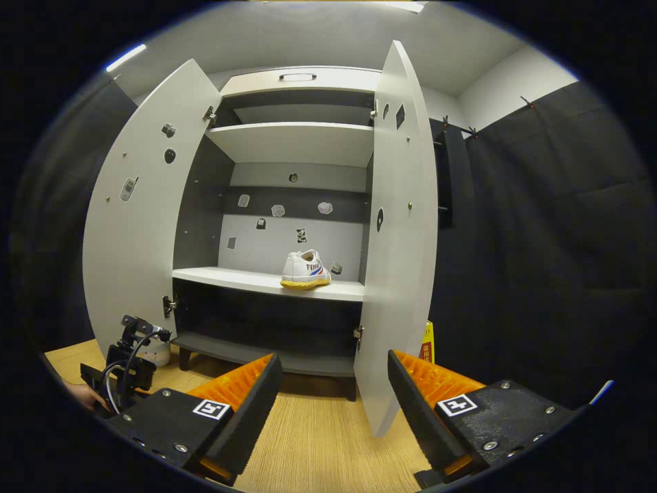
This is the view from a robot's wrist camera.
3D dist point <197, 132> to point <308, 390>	84 cm
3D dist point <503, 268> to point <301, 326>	86 cm
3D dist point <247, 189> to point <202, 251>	29 cm
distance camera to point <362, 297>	43 cm
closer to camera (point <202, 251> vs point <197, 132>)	Point <197, 132>
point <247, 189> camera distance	72 cm
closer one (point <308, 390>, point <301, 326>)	Point <308, 390>
